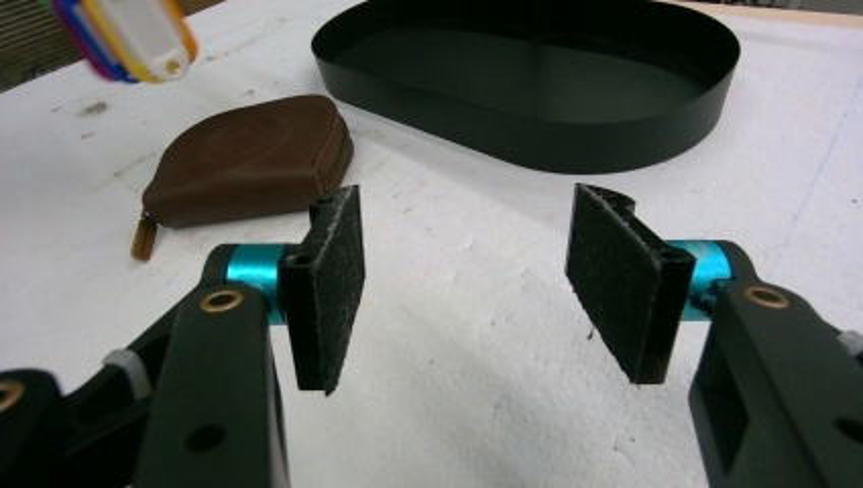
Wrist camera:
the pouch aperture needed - 109 mm.
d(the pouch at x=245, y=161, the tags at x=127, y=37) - 74 mm.
